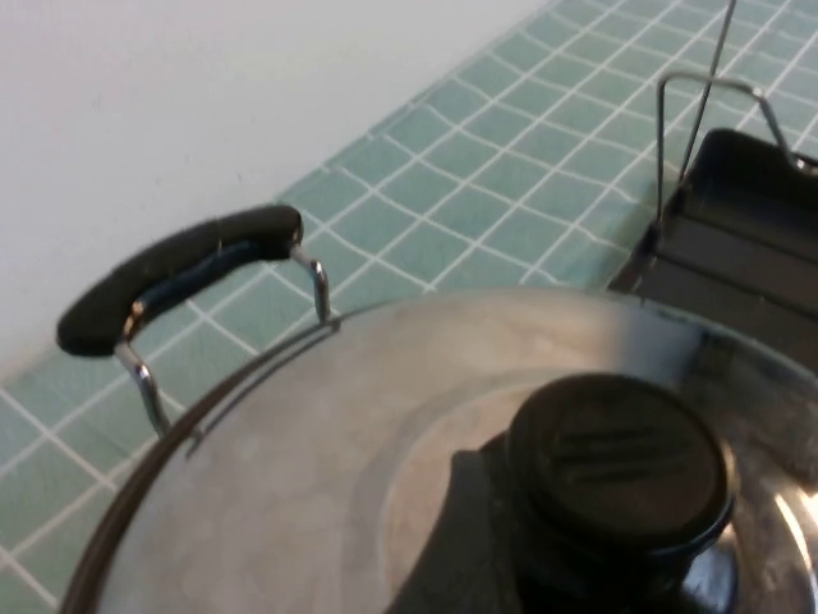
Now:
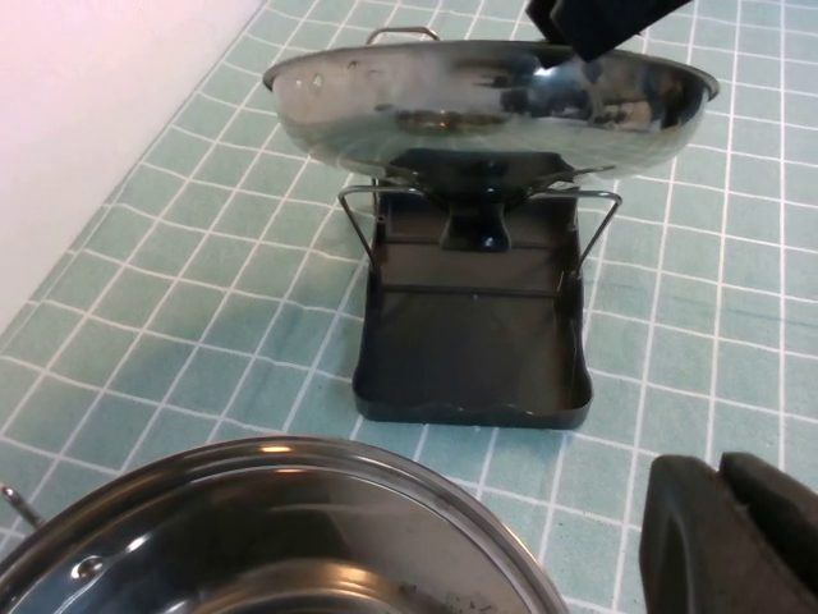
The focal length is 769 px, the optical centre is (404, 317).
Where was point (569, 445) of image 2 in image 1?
out of view
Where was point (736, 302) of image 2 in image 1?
out of view
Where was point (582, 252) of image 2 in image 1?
out of view
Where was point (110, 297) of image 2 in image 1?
[398, 182]
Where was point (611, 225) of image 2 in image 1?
out of view
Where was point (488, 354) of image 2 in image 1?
[806, 336]
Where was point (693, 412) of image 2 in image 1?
out of view
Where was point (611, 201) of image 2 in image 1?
out of view
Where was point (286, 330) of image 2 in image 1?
[571, 254]
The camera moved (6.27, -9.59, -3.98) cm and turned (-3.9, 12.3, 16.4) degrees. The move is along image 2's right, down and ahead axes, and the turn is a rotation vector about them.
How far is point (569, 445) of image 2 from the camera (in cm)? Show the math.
Same point in image 1: out of view, so can't triangulate
Estimated depth ≈ 47.0 cm
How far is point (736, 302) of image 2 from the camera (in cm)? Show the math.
Same point in image 1: out of view, so can't triangulate
Estimated depth ≈ 54.1 cm
